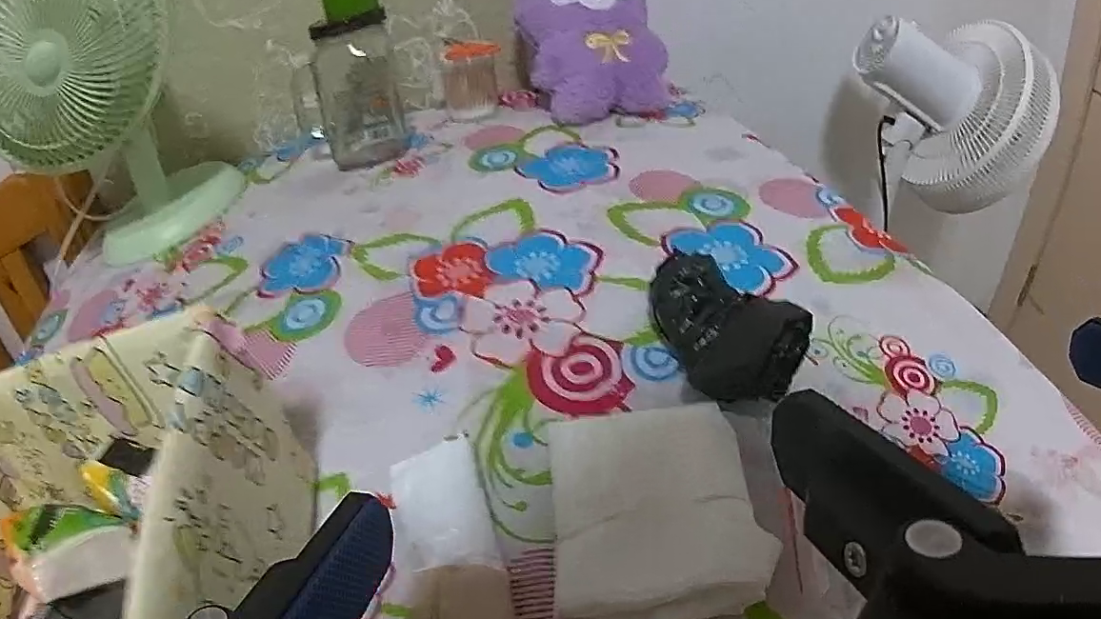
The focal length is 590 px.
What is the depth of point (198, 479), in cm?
12.6
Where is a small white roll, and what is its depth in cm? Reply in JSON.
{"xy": [443, 514], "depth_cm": 19.9}
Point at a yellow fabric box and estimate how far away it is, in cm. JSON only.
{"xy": [224, 429], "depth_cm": 15.0}
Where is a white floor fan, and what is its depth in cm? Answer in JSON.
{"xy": [969, 114], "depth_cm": 60.9}
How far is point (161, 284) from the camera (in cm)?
35.2
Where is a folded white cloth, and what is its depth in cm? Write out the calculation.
Position in the image: (654, 524)
Endpoints: (555, 534), (752, 505)
Span in pixels = √((752 - 555)² + (534 - 505)²) = 199 px
Actual span ≈ 6.8 cm
Distance = focal length × actual span / span in pixels = 590 × 6.8 / 199 = 20.2 cm
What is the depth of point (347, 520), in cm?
9.4
